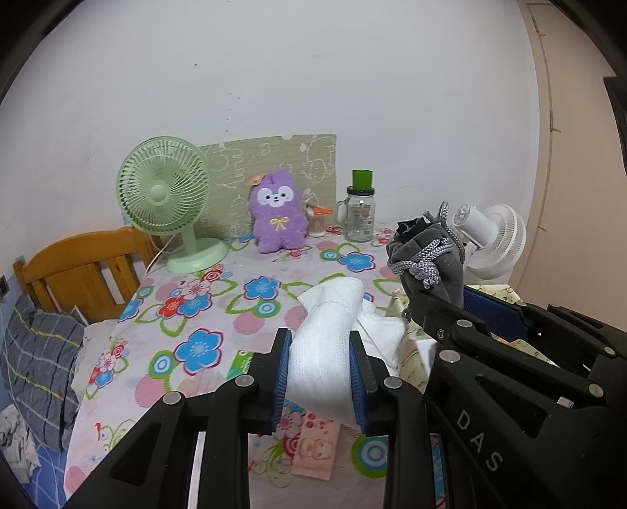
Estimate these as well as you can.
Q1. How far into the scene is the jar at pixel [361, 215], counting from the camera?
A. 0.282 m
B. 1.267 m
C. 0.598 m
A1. C

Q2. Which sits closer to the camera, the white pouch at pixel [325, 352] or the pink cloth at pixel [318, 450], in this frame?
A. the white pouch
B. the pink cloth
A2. A

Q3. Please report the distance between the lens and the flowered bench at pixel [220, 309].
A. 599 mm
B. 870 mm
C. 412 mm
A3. C

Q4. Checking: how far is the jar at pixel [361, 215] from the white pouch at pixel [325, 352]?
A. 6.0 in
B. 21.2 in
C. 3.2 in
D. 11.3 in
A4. B

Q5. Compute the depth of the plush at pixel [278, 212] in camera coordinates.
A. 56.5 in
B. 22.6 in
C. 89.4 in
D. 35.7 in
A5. B

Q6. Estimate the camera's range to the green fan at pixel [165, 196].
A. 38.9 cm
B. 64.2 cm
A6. A

